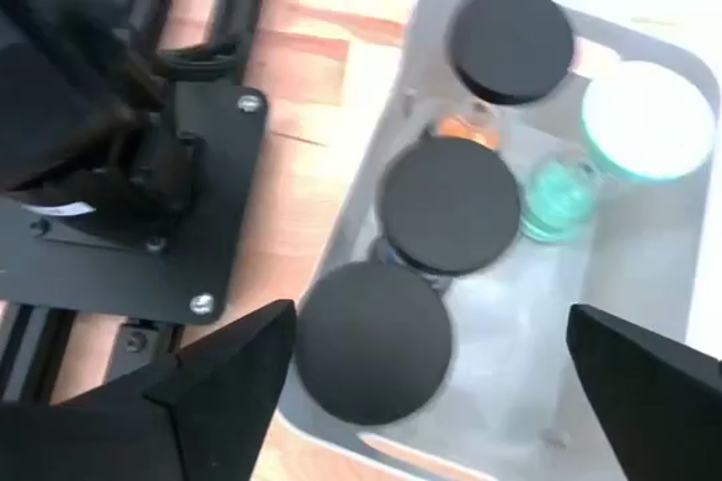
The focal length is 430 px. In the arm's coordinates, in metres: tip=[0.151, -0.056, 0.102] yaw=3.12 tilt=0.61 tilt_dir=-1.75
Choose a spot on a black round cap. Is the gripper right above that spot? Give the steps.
Black round cap: at (375, 341)
Going straight down, the gripper lands at: (417, 325)
Error right in the image ~ -0.012 m
Error up in the image ~ -0.004 m
Image right, in the arm's axes = (cos(yaw), sin(yaw)) = (cos(3.12), sin(3.12)) = (-1.000, 0.022)
Image up, in the arm's axes = (-sin(yaw), cos(yaw)) = (-0.022, -1.000)
Move = error right * image right + error up * image up = -0.012 * (-1.000, 0.022) + (-0.004) * (-0.022, -1.000) = (0.012, 0.004) m
Goal = tip + move = (0.151, -0.056) + (0.012, 0.004) = (0.163, -0.052) m
Length of the move = sqrt(0.012**2 + 0.004**2) = 0.013 m
Lined up (within 0.02 m)? 0.013 < 0.02, so yes
